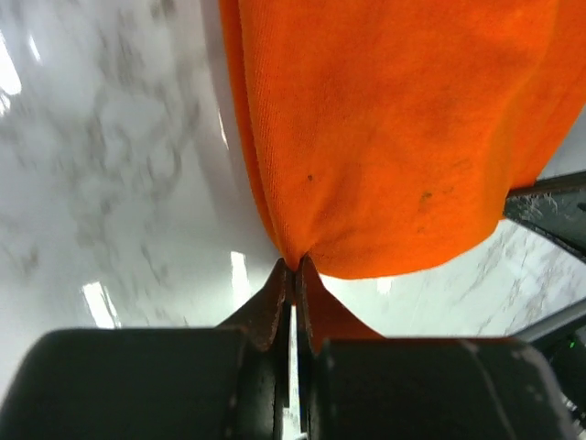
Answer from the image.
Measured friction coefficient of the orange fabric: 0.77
distance camera the orange t-shirt seen at (385, 137)
Use a full sentence.
Answer: The distance between the camera and the orange t-shirt seen at (385, 137) comes out to 131 mm.
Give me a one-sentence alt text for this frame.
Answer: A black gripper pinches the edge of an orange cloth on a shiny marbled surface.
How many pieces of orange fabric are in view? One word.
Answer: One
Between the surface at (492, 324) and the surface at (306, 96), which is further from where the shot was taken? Use a full sentence.
Answer: Of the surface at (306, 96) and the surface at (492, 324), the camera is farther from the surface at (492, 324).
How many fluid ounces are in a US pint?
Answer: 16 fluid ounces
Camera distance of the surface at (313, 136)? Use a full sentence.
Answer: Seen from the camera, the surface at (313, 136) lies at a depth of 122 mm.
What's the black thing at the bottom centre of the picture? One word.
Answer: Gripper
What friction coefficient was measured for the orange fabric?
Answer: 0.77
